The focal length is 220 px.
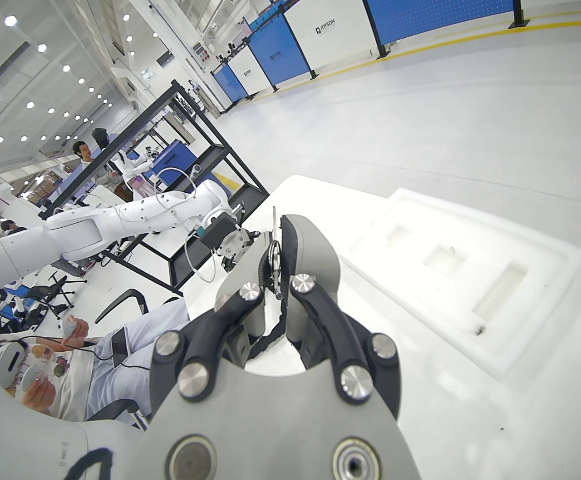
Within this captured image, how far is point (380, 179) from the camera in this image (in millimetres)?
1448

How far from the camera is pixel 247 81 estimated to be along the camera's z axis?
5497 millimetres

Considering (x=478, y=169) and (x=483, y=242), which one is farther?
(x=478, y=169)

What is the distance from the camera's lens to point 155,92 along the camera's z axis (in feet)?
19.33

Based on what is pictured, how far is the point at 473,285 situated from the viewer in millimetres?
301

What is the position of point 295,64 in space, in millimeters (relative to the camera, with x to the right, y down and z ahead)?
(248, -3391, 4224)

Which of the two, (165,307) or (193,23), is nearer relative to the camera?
(165,307)

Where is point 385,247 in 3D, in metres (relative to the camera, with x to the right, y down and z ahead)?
(0.199, 0.031, 0.414)

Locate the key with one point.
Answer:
[274,222]

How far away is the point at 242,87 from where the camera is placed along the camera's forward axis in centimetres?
572.8

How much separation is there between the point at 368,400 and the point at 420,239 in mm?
403

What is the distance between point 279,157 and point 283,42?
3078mm

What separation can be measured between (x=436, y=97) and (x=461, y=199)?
117.5 centimetres

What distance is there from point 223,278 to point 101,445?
0.44 metres

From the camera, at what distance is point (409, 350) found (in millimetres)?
322

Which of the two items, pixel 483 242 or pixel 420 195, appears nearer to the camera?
pixel 483 242

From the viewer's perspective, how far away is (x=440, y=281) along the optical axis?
32.8cm

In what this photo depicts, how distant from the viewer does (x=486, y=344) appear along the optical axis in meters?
0.25
